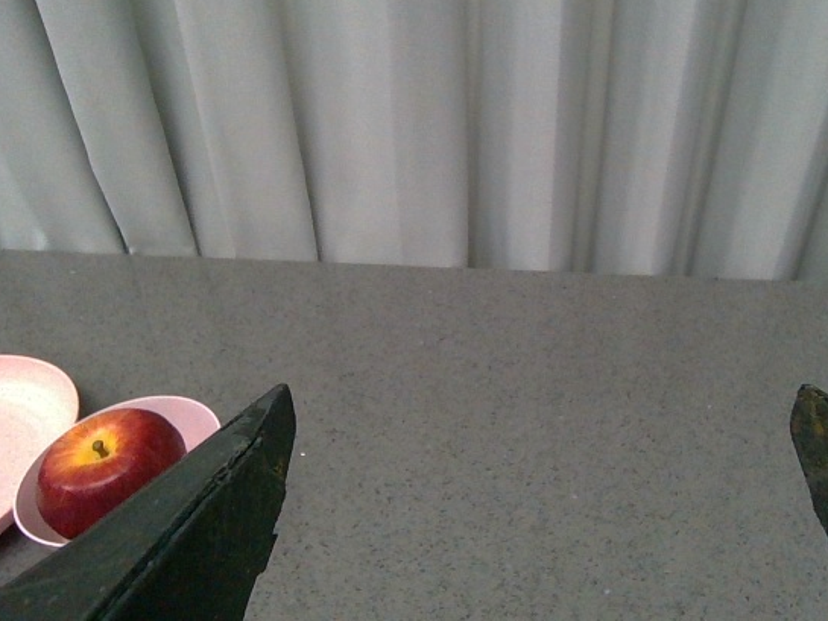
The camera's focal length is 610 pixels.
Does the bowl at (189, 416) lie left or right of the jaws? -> The bowl at (189, 416)? left.
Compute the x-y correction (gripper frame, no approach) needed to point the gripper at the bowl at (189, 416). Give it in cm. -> You'd move 22.4 centimeters to the left and 24.8 centimeters down.
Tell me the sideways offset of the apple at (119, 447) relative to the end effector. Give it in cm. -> 22.5 centimeters to the left, more or less.
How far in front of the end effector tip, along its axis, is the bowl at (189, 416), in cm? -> About 24.9 centimeters along the axis.
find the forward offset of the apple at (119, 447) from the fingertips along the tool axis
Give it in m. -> 0.177 meters.
